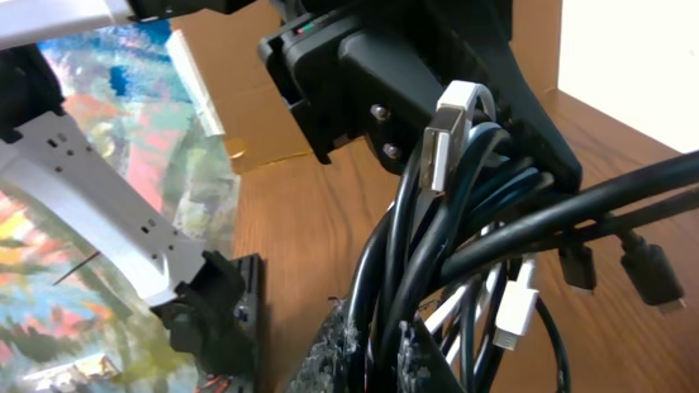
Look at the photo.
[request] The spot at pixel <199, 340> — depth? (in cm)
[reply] 42.6
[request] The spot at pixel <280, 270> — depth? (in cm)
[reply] 66.8
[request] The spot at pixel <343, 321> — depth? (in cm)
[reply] 8.8
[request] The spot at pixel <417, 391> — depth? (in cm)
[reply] 6.1
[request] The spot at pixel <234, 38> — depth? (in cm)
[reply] 84.2
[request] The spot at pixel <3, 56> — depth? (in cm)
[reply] 33.4
